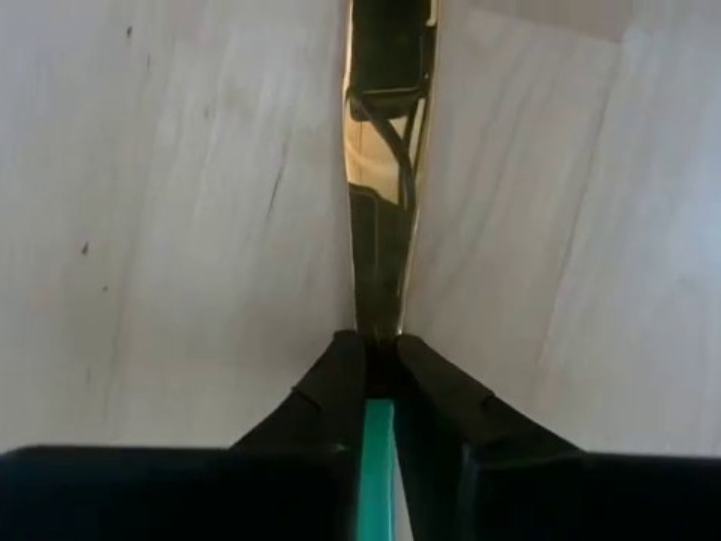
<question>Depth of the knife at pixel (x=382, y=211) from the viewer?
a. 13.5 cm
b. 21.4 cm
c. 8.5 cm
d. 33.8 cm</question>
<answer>c.</answer>
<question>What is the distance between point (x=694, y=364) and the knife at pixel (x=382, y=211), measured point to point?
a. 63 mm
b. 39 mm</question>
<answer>a.</answer>
